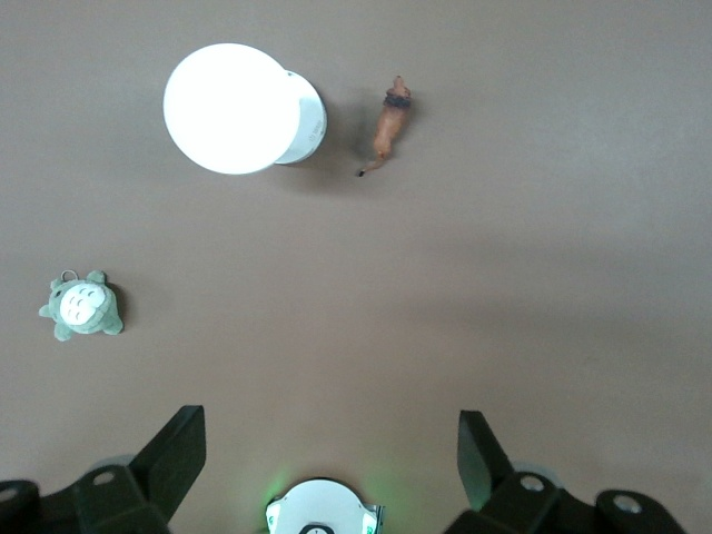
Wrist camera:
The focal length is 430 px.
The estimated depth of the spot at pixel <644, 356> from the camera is 658 millimetres.
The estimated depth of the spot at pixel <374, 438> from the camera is 704 millimetres.
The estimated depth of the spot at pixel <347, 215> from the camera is 620 millimetres.
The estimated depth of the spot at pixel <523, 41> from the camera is 561 millimetres.
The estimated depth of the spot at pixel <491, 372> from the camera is 670 millimetres.
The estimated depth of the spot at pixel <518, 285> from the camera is 637 millimetres.
